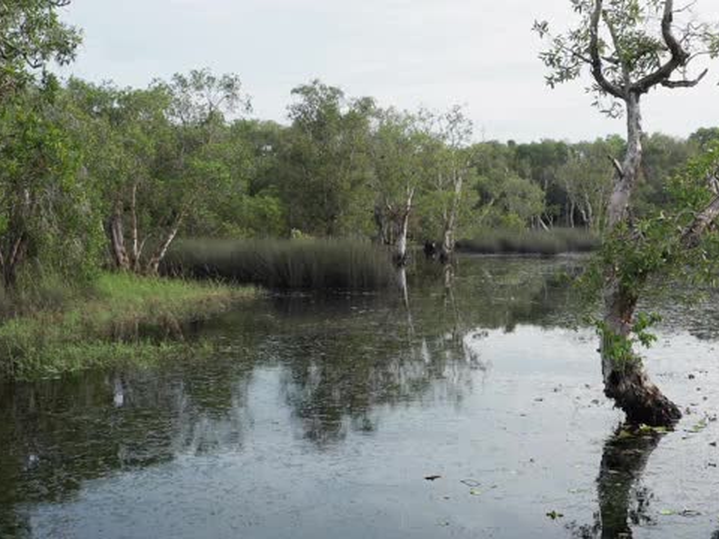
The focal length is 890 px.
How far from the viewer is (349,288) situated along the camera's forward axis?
1172 inches

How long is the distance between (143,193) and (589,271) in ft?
73.7

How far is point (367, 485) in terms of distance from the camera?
925 cm

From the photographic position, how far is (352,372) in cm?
1524

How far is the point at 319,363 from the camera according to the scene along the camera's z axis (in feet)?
52.9

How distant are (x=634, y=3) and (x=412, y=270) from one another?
31086mm

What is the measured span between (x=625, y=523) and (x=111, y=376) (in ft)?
30.7

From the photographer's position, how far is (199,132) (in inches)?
1225

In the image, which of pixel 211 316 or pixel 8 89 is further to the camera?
pixel 211 316

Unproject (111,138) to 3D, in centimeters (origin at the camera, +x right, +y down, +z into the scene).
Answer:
(-702, -372, 2549)

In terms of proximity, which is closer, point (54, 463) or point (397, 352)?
point (54, 463)

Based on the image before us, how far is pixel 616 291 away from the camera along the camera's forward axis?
10708 mm

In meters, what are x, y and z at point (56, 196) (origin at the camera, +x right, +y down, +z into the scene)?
(-5.93, -1.42, 17.65)

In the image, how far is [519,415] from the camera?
12258mm

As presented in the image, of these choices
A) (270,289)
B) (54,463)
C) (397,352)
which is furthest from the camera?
(270,289)

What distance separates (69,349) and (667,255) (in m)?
10.9

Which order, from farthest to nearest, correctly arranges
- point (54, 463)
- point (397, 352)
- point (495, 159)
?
1. point (495, 159)
2. point (397, 352)
3. point (54, 463)

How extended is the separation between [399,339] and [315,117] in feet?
76.0

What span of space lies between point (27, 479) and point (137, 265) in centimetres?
2068

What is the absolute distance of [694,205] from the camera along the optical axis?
1064 cm

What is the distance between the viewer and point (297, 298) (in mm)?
27501

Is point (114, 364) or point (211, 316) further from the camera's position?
point (211, 316)

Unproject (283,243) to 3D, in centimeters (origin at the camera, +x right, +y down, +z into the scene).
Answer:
(-267, -93, 3157)
